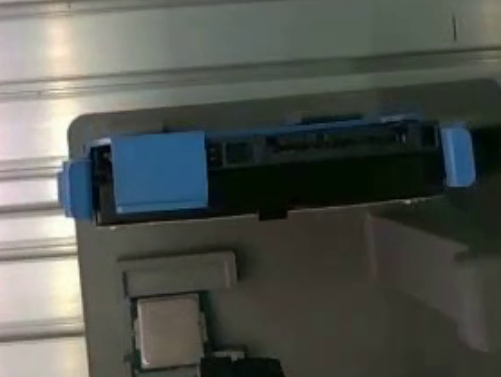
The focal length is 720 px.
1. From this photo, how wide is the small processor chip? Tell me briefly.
I'd estimate 3.3 centimeters.
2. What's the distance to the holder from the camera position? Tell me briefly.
Around 35.0 centimeters.
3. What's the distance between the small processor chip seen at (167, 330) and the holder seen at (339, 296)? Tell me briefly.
Looks like 8.5 centimeters.
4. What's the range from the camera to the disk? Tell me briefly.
Looks like 20.4 centimeters.
